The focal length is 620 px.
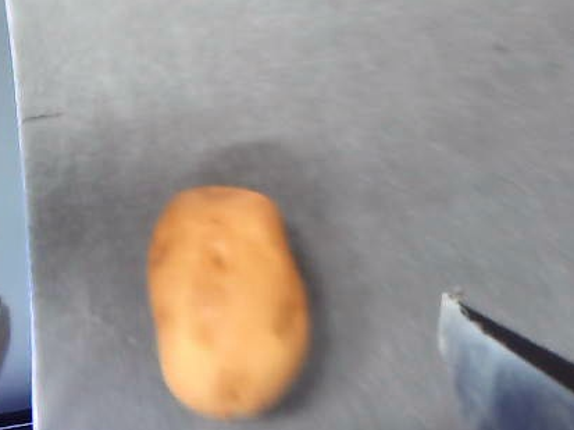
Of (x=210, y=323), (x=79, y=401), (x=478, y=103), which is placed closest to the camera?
(x=210, y=323)

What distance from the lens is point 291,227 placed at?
11.74 inches

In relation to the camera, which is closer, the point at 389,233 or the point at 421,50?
the point at 389,233

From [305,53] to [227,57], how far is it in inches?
1.62

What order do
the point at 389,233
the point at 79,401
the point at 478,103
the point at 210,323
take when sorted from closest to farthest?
the point at 210,323, the point at 79,401, the point at 389,233, the point at 478,103

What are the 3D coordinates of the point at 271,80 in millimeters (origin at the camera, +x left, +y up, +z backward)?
(8, 70, -324)

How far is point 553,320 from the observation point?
0.943 feet

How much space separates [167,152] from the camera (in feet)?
1.013

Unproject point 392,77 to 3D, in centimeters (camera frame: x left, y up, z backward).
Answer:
(-5.4, 7.1, -32.7)

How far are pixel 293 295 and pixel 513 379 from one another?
0.150m

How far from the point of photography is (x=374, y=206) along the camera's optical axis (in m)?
0.303

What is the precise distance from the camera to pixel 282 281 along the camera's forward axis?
0.250 m

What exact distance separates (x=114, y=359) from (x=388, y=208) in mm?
144

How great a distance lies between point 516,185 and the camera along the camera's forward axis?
308 mm

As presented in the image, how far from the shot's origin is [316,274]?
0.291 meters

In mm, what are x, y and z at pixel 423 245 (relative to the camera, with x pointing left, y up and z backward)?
(-63, -14, -297)

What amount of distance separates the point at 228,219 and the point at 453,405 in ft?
0.405

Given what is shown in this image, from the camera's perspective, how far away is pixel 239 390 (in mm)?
235

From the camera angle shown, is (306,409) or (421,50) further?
(421,50)

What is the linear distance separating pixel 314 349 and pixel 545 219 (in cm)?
12.4

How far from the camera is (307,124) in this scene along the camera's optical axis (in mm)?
316

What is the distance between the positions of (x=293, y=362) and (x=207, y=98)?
146 millimetres

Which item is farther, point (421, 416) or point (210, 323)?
point (421, 416)
